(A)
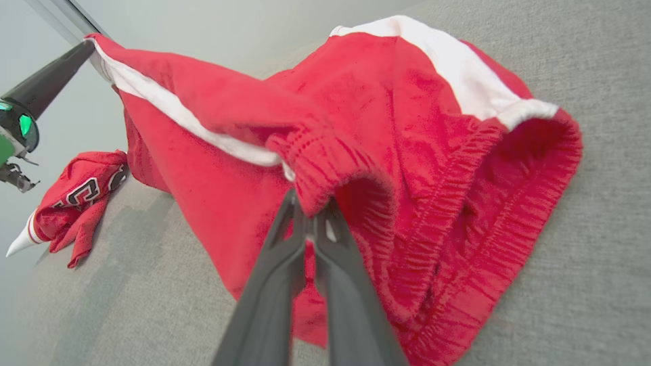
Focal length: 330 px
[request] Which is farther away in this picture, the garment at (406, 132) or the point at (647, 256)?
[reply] the garment at (406, 132)
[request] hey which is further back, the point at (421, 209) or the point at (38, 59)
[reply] the point at (38, 59)
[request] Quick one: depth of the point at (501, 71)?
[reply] about 0.177 m
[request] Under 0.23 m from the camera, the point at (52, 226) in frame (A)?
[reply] no
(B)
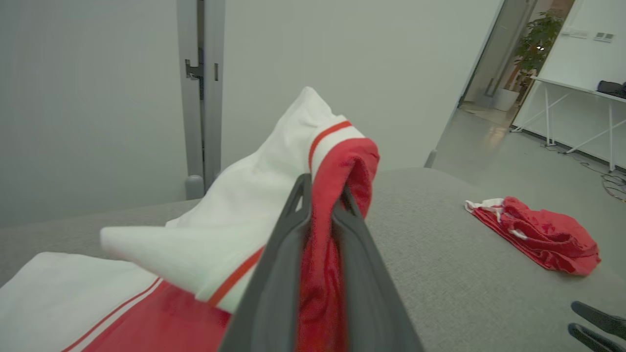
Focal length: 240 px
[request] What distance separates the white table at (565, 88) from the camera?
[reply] about 2.662 m
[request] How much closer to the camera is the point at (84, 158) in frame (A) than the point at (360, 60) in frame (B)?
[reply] 0.241 m
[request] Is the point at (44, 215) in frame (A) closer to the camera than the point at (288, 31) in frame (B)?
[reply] yes
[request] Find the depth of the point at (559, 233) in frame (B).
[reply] about 0.337 m
